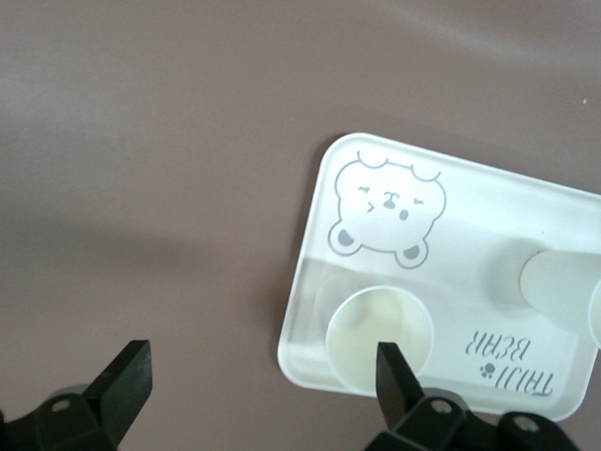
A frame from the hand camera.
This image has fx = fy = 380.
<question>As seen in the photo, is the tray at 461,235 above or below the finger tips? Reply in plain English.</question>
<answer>In the photo, the tray at 461,235 is above the finger tips.</answer>
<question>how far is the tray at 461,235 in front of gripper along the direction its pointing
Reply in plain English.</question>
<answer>18.3 centimetres more.</answer>
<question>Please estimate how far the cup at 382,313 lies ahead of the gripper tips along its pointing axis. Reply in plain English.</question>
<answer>About 17.2 centimetres along the axis.</answer>
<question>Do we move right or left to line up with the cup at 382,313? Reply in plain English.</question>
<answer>Right!</answer>
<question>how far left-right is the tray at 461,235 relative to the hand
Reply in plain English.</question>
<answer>Estimate: 16.6 centimetres right.</answer>
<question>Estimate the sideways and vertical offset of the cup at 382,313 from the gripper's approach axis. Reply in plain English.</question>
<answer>It's 9.3 centimetres right and 3.7 centimetres down.</answer>
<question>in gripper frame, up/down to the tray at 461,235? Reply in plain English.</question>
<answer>3.0 centimetres up in the tool frame.</answer>
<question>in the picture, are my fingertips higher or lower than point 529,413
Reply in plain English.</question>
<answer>The fingertips are higher in the picture.</answer>
